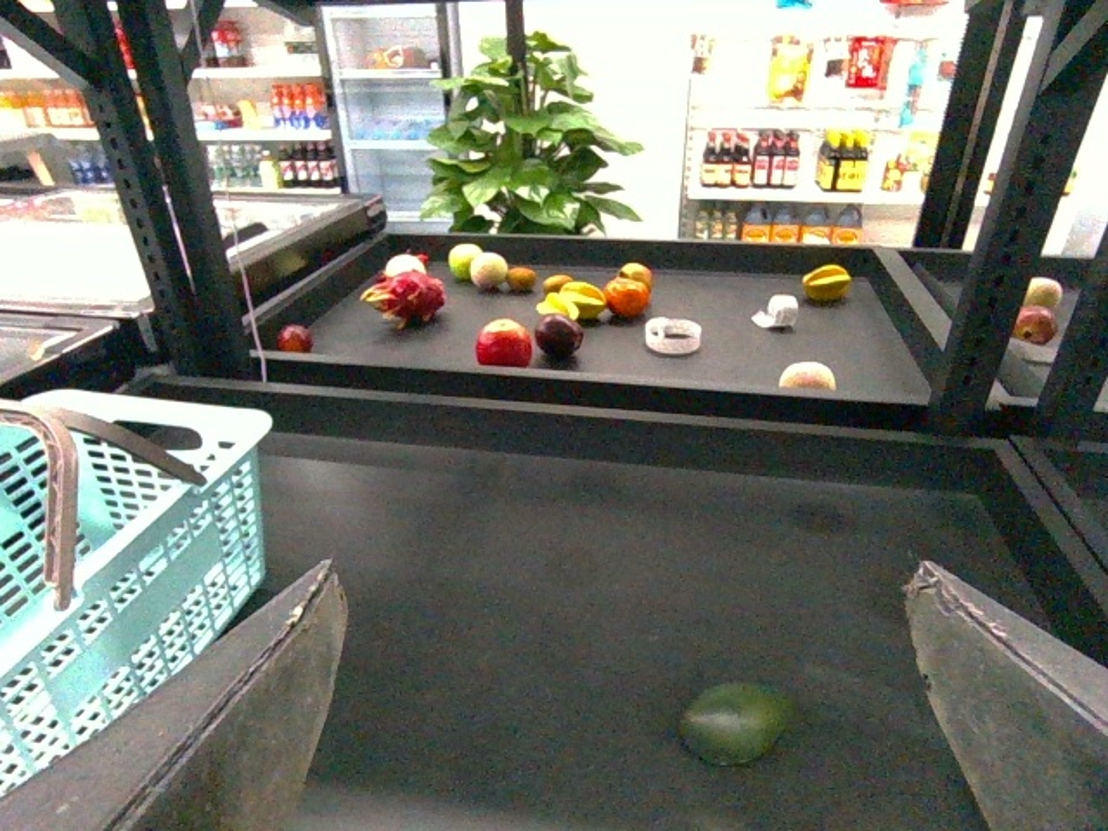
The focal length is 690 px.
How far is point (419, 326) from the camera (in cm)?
131.4
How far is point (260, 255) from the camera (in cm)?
126.8
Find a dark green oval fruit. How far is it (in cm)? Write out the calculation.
Position in the image: (736, 721)
Opposite edges: (702, 761), (762, 686)
Size in the image = √((762 - 702)² + (761 - 686)²) = 96 px
Actual size ≈ 7.5 cm
Depth = focal length × actual size / size in the image = 690 × 7.5 / 96 = 53.9 cm
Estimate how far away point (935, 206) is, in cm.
173.8
